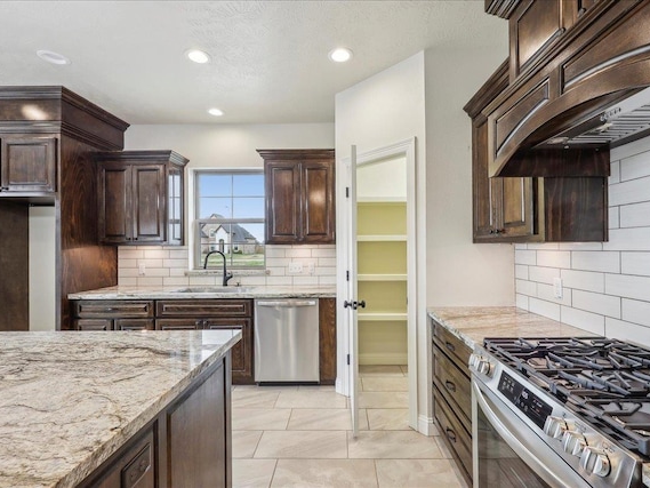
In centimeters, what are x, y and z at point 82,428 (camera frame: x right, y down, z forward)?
(-58, 44, 89)

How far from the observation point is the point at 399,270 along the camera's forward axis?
13.7ft

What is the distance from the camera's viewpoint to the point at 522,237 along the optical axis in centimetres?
200

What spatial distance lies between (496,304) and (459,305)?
0.89 ft

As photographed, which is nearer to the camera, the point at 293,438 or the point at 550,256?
the point at 550,256

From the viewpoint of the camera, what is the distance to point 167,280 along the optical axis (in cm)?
430

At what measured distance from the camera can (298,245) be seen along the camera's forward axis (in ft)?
13.3

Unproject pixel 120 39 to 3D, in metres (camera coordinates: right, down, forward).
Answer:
(-1.45, -1.45, 2.64)

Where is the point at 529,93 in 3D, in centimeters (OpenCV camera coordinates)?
(77, -56, 135)

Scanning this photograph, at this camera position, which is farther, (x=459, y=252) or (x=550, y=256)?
(x=459, y=252)

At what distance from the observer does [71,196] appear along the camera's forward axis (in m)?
3.57

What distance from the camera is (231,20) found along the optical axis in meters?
2.40

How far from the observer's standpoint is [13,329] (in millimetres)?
3815

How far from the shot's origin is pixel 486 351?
62.1 inches

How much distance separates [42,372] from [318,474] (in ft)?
5.31

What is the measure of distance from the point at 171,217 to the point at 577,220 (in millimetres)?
3671

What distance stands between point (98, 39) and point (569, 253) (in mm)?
3422

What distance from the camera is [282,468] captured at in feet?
7.53

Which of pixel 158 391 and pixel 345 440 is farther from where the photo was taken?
pixel 345 440

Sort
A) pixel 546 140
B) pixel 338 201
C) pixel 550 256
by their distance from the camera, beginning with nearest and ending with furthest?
1. pixel 546 140
2. pixel 550 256
3. pixel 338 201

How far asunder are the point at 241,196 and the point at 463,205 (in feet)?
8.93

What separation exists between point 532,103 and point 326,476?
7.32ft

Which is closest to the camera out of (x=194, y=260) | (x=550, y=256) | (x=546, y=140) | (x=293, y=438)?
(x=546, y=140)
